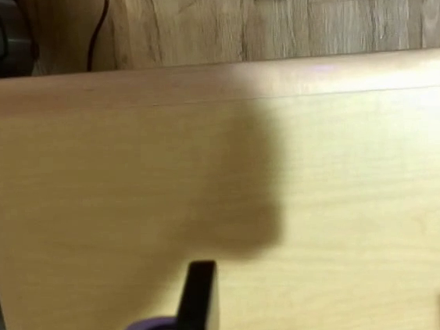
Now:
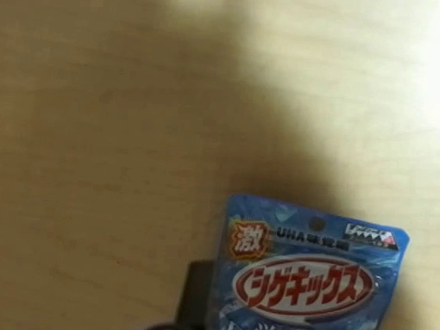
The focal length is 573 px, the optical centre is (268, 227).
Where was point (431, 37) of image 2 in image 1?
[313, 245]
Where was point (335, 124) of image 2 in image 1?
[270, 300]
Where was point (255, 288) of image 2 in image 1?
out of view
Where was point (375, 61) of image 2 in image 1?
[285, 263]
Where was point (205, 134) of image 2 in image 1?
hidden
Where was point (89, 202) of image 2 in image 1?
out of view
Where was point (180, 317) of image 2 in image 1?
on the gripper
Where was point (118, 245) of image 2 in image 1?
out of view
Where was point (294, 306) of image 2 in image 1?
out of view
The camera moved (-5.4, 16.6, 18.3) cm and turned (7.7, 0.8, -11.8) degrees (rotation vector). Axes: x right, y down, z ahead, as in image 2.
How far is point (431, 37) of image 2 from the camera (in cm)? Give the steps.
Match in image 1: (313, 245)
Lens distortion: small
Corrected for the turn = (313, 245) rotated by (-7.7, -0.8, 11.8) degrees = (293, 330)
Parallax in y = 330 − 37 = 293 px
Pixels from centre = 330 − 227 = 103 px
Depth = (focal length × move down − pixels from centre × move ahead) / parallax = (573 × 16.6 − 103 × 18.3) / 293 = (9511.8 − 1884.9) / 293 = 7626.9 / 293 = 26.0 cm
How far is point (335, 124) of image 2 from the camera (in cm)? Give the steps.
Match in image 1: (270, 300)
Lens distortion: small
Corrected for the turn = (270, 300) rotated by (-7.7, -0.8, 11.8) degrees = (239, 378)
Parallax in y = 378 − 124 = 254 px
Pixels from centre = 378 − 227 = 151 px
Depth = (focal length × move down − pixels from centre × move ahead) / parallax = (573 × 16.6 − 151 × 18.3) / 254 = (9511.8 − 2763.3) / 254 = 6748.5 / 254 = 26.6 cm
